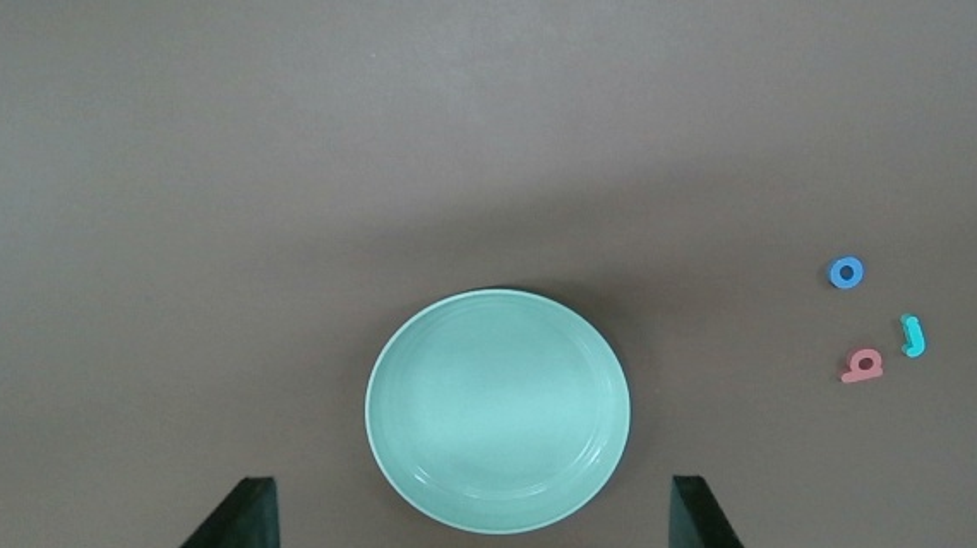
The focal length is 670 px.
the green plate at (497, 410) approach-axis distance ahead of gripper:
345 millimeters
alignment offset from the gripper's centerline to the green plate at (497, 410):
6 millimeters left, 100 millimeters down
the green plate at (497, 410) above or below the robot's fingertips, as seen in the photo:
above
